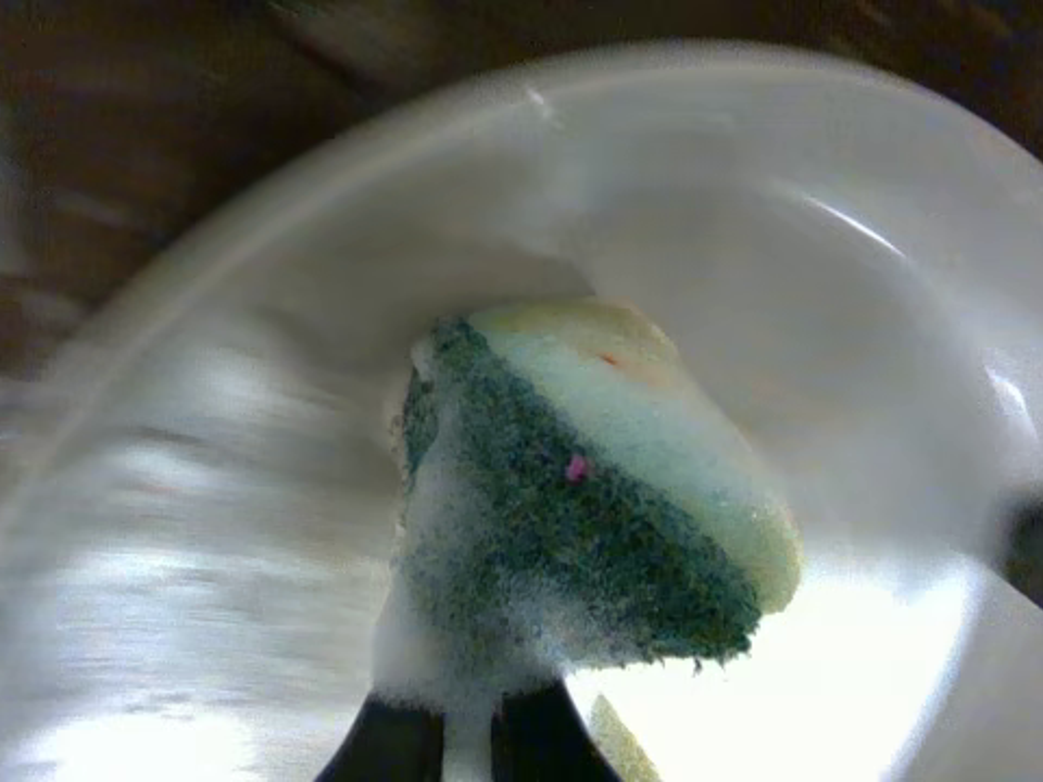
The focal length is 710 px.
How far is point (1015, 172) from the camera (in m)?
0.112
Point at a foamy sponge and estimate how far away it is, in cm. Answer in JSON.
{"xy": [596, 552], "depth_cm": 7.7}
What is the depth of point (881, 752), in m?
0.138
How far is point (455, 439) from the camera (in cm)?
8.0
